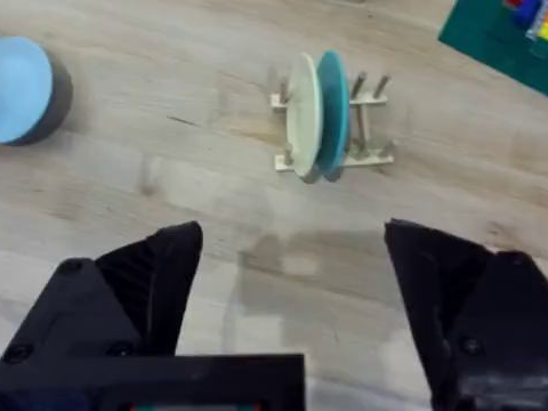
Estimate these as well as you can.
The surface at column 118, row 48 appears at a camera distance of 47.0 cm.
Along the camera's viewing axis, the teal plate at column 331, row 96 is 36.8 cm out.
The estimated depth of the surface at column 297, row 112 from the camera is 40.4 cm.
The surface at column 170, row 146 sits 45.7 cm from the camera.
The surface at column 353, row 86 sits 46.6 cm from the camera.
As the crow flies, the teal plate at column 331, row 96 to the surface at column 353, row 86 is 11.2 cm.
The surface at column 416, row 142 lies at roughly 45.8 cm from the camera.
